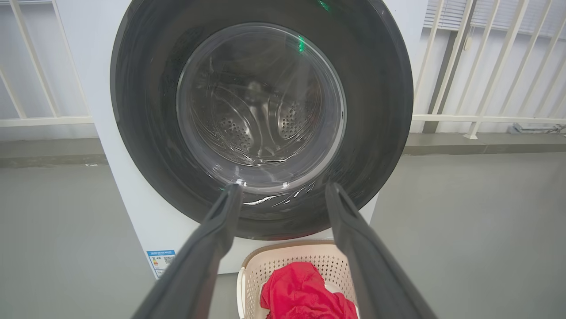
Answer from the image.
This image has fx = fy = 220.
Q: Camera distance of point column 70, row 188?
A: about 104.5 centimeters
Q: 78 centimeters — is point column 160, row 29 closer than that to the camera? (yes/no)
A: yes
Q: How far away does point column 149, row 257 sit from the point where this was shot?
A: about 56.4 centimeters
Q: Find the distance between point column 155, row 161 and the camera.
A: about 40.8 centimeters
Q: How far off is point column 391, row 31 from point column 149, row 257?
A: about 72.2 centimeters
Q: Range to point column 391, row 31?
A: about 30.4 centimeters
